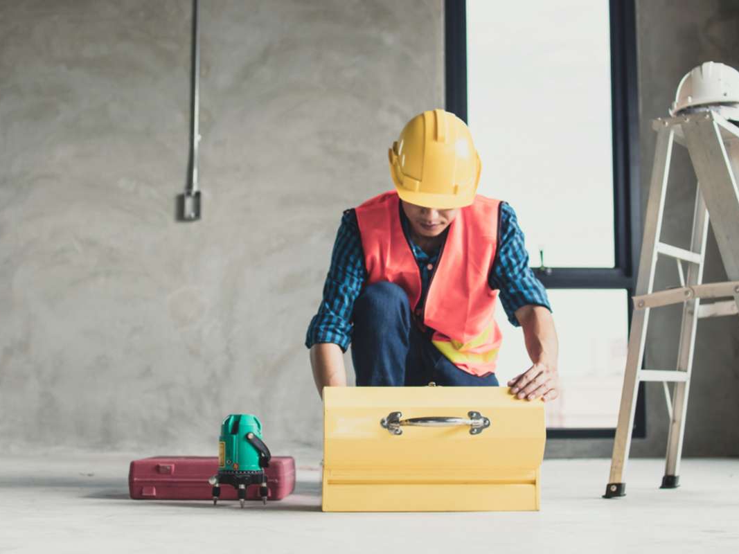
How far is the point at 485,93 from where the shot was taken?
4.37m

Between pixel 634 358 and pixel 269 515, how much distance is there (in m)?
1.09

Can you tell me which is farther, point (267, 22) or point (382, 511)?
point (267, 22)

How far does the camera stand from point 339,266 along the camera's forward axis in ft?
7.29

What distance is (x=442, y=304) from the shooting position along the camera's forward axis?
228cm

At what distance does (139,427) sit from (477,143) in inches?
82.6

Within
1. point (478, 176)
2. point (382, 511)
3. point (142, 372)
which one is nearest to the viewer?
point (382, 511)

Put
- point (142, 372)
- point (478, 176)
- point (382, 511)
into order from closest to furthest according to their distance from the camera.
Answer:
point (382, 511), point (478, 176), point (142, 372)

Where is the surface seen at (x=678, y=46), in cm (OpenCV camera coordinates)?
(151, -113, 434)

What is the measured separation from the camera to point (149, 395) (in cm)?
412

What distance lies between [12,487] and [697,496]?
183 centimetres

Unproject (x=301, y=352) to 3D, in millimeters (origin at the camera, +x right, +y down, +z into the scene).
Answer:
(-317, 351, 4162)

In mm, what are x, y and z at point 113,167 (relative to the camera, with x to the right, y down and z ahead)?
(-1209, -516, 4234)

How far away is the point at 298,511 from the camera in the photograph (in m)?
1.91

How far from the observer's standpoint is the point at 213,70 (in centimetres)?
429

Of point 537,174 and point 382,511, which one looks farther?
point 537,174

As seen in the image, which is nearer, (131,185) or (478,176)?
(478,176)

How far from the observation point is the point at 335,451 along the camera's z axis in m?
1.82

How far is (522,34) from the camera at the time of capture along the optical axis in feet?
14.5

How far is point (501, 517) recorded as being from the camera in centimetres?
178

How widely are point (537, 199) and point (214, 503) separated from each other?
2.71 m

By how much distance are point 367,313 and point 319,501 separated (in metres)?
0.47

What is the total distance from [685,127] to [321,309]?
1077 millimetres
